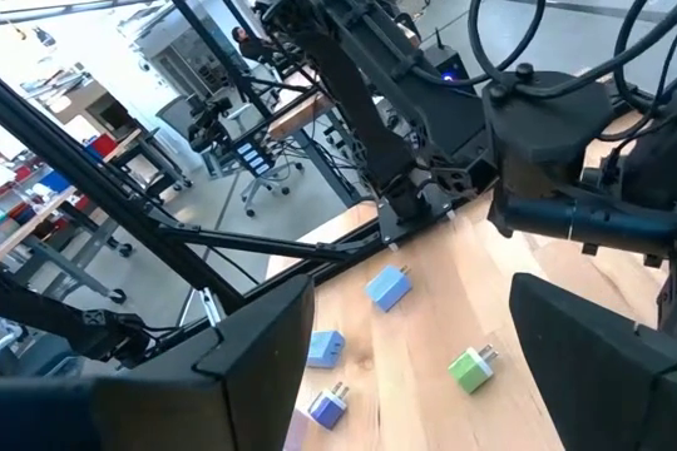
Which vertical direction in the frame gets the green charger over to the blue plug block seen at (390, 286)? up
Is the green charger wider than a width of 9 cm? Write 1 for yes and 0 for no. 0
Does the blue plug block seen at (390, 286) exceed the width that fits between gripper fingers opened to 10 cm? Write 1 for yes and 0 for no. 0
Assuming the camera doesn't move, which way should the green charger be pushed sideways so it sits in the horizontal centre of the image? left
